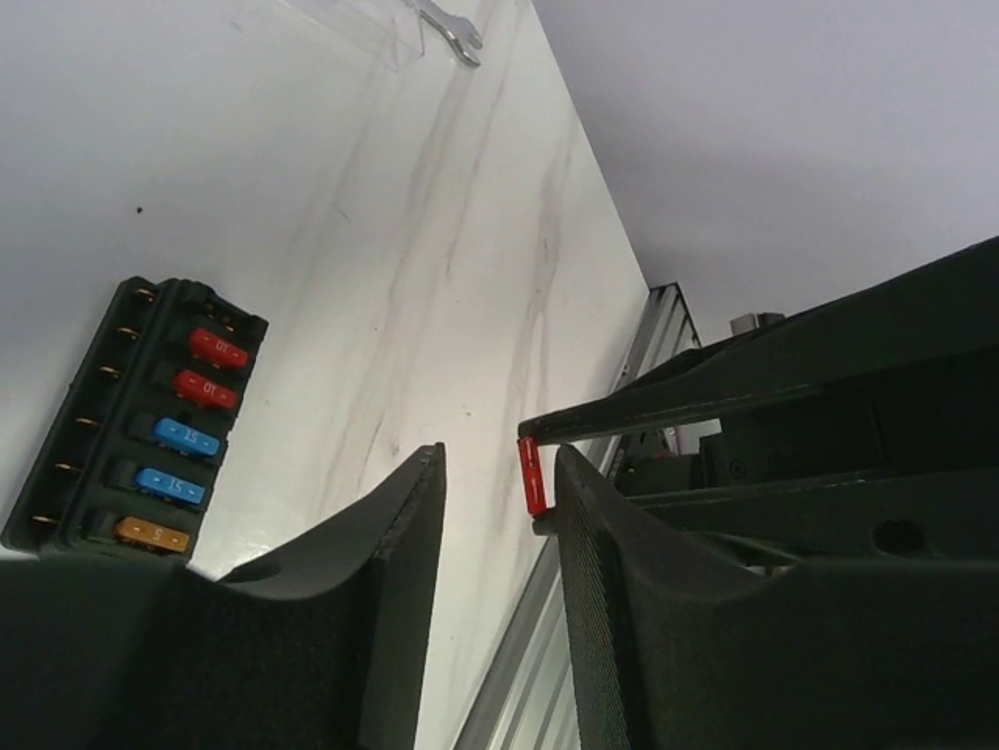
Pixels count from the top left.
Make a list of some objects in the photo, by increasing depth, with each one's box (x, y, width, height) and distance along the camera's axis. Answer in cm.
black fuse box: [0, 277, 267, 282]; 17.7 cm
blue blade fuse: [134, 467, 70, 38]; 17.8 cm
blue blade fuse: [153, 417, 67, 39]; 18.5 cm
metal wrench: [415, 0, 67, 67]; 42.2 cm

